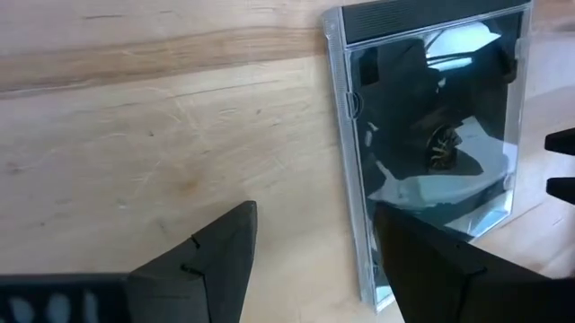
Operator: how far past the surface at <216, 41> is the case seen at <431, 135>, depth-wise
Options: 6 cm | 3 cm | 18 cm | 10 cm
Robot: 6 cm
Operator: Estimate the camera's range to the surface at <80, 109>.
Options: 12 cm | 8 cm
Robot: 8 cm
Operator: please estimate depth for the surface at <346, 239>
Options: 14 cm | 8 cm | 5 cm | 3 cm
Robot: 14 cm
Operator: Find which of the surface at <281, 174> and the surface at <137, 281> lies farther from the camera.
Options: the surface at <281, 174> | the surface at <137, 281>
Robot: the surface at <281, 174>
Operator: Camera-to-surface at <275, 196> range?
Options: 23 cm | 11 cm
Robot: 11 cm
Operator: How far away does the surface at <165, 155> sit from the point where this was shot?
Options: 33 cm | 9 cm | 5 cm | 17 cm
Robot: 9 cm
